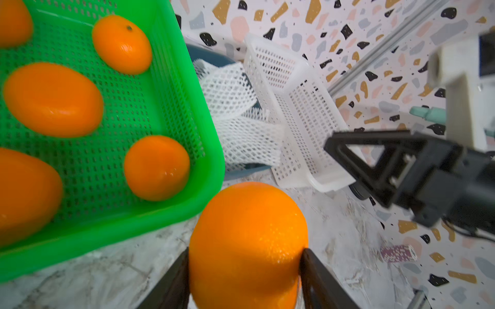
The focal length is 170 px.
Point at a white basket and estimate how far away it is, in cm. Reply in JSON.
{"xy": [291, 91], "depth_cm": 52.4}
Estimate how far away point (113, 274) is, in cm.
18.6
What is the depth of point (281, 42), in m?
0.512
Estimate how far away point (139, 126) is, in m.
0.262
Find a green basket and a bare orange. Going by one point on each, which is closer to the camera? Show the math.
Green basket: at (155, 102), depth ~ 28.8 cm
Bare orange: at (121, 42), depth ~ 24.4 cm
Compare the depths: 24.4 < 28.8
Closer to the camera: bare orange
